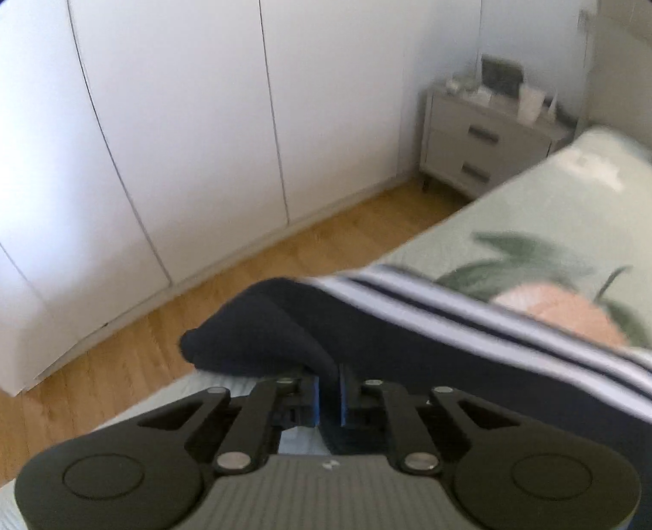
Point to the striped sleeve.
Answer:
(263,324)

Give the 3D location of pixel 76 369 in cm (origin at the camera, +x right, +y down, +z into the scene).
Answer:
(-79.9, 31.1, 76.2)

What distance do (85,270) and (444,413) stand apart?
0.957 m

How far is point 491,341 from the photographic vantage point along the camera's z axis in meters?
0.198

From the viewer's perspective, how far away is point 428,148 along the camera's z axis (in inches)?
45.84

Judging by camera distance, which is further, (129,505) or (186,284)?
(186,284)

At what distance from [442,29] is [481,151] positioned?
474mm

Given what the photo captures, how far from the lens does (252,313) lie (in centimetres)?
18.3

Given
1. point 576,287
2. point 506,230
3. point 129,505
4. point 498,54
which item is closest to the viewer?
point 129,505

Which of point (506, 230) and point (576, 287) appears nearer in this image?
point (576, 287)

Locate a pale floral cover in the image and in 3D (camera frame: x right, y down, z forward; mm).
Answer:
[545, 225], at (250, -50, 307)

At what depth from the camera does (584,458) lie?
45 mm

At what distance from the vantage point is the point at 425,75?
981 millimetres

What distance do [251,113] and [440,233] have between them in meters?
0.674

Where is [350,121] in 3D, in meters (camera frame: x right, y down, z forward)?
(0.077, -0.466, 0.972)

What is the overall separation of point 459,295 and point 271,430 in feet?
0.671

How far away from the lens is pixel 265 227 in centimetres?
105.6

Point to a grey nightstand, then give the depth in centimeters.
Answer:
(481, 144), 95.3 centimeters

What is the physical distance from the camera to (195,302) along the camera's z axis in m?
0.924

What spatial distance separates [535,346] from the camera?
191 mm
